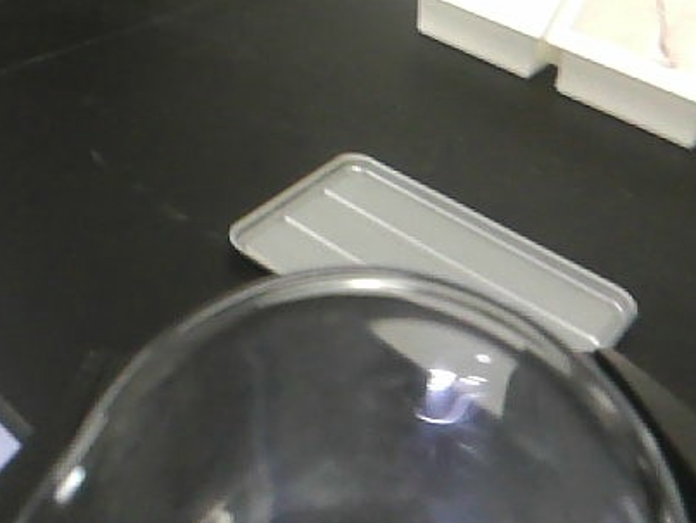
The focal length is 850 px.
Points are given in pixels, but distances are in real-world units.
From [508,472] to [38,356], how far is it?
422 millimetres

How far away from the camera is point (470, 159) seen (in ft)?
2.204

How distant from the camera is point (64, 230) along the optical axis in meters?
0.565

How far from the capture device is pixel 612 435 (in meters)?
0.103

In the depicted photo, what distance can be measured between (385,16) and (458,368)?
0.793 metres

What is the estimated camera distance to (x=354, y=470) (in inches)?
4.57

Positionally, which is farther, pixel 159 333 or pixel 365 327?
pixel 159 333

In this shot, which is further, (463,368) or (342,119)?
(342,119)

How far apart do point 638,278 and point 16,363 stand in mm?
393

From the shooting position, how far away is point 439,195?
617 millimetres

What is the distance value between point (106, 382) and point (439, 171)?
563 mm

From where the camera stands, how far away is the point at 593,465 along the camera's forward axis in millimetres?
103

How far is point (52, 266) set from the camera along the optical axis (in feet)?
1.764

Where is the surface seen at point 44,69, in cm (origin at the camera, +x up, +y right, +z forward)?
(16.2, -25.7, 71.6)

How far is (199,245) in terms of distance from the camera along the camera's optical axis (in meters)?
0.564

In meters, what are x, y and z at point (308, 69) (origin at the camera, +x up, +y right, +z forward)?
(0.173, -0.036, 0.760)

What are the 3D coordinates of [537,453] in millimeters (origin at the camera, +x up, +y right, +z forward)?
(-24, 24, 108)

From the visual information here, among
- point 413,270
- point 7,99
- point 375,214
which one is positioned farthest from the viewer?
point 7,99

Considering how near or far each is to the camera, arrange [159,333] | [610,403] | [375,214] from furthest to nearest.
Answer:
[375,214], [159,333], [610,403]

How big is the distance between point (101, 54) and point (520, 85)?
378 millimetres

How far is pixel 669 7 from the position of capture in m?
0.783

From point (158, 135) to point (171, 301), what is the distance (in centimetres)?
18.4
